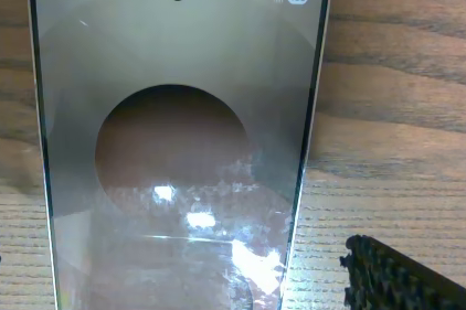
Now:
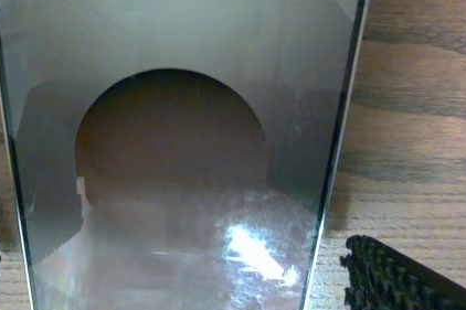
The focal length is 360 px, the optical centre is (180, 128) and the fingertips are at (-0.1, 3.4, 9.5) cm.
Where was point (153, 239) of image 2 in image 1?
[157, 224]
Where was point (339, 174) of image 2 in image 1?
[312, 172]
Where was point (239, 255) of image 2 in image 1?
[229, 239]
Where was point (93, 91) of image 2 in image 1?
[111, 101]
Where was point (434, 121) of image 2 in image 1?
[389, 128]
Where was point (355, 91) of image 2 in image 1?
[320, 102]
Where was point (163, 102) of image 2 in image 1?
[167, 111]
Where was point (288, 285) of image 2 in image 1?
[271, 265]
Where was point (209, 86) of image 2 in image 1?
[203, 98]
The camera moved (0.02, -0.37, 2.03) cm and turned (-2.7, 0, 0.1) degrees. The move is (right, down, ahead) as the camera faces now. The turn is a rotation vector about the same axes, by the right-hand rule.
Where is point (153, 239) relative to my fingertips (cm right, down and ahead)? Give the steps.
Match in image 1: (157, 224)
Lens distortion: small
With the camera's turn undone = (157, 224) rotated by (2.7, 0, -0.1) degrees = (157, 206)
Shift in y = 206 - 239 = -33 px
Pixels from centre = 206 - 128 = 78 px
Depth = (focal length · move down - pixels from centre · move ahead) / shift = (360 · (-0.37) - 78 · 2.03) / (-33) = (-133.2 - 158.34) / (-33) = -291.54 / (-33) = 8.8 cm
Right of the camera = (x - centre x) · depth / focal length = (153 - 180) · 8.8 / 360 = -0.7 cm
Down from the camera = (y - centre y) · depth / focal length = (239 - 128) · 8.8 / 360 = 2.7 cm
From the fingertips = (right, down, depth) - fingertips = (-0.7, 2.7, 8.8) - (-0.1, 3.4, 9.5) = (-0.6, -0.7, -0.7) cm
Between the fingers? yes
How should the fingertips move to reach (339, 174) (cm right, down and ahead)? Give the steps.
Match in image 1: (312, 172)
Lens distortion: small
With the camera's turn undone = (312, 172) rotated by (2.7, 0, -0.1) degrees = (311, 155)
Shift in x = 311 - 339 = -28 px
Pixels from centre = 311 - 180 = 131 px
Depth = (focal length · move right - pixels from centre · move ahead) / shift = (360 · 0.02 - 131 · 2.03) / (-28) = (7.2 - 265.93) / (-28) = -258.73 / (-28) = 9.2 cm
Right of the camera = (x - centre x) · depth / focal length = (339 - 180) · 9.2 / 360 = 4.1 cm
Down from the camera = (y - centre y) · depth / focal length = (174 - 128) · 9.2 / 360 = 1.2 cm
From the fingertips = (right, down, depth) - fingertips = (4.1, 1.2, 9.2) - (-0.1, 3.4, 9.5) = (4.2, -2.2, -0.3) cm
Between the fingers? no
